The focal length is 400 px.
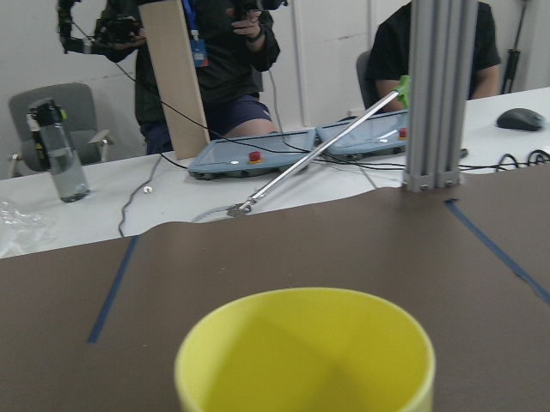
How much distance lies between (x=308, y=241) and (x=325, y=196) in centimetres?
31.7

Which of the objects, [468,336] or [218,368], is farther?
[468,336]

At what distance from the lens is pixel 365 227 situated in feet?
1.568

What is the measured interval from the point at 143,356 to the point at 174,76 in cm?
88.0

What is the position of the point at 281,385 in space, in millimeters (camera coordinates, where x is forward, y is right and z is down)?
(152, 2, 68)

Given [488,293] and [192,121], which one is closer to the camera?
[488,293]

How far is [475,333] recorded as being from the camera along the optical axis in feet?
1.040

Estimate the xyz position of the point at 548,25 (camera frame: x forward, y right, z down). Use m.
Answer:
(1.954, 1.347, -0.904)

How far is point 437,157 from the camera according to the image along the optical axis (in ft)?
1.639

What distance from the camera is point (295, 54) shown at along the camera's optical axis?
2.103 meters

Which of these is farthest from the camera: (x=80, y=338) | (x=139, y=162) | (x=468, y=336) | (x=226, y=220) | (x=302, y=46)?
(x=302, y=46)

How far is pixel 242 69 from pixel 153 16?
0.315m

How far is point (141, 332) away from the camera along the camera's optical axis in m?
0.372

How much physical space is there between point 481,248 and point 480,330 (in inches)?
4.67

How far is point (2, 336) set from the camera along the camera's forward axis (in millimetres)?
395

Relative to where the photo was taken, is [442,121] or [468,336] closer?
[468,336]

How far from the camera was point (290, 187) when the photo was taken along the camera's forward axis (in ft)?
2.725

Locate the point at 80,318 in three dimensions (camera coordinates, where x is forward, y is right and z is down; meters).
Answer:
(0.404, -0.197, 0.111)

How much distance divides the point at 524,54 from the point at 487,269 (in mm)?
2280

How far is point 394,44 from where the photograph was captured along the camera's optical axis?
1439 millimetres

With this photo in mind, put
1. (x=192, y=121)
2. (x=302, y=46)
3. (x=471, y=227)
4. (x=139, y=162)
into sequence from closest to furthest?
(x=471, y=227) → (x=192, y=121) → (x=139, y=162) → (x=302, y=46)

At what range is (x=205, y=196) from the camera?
908 millimetres

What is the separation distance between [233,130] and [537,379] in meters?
1.022
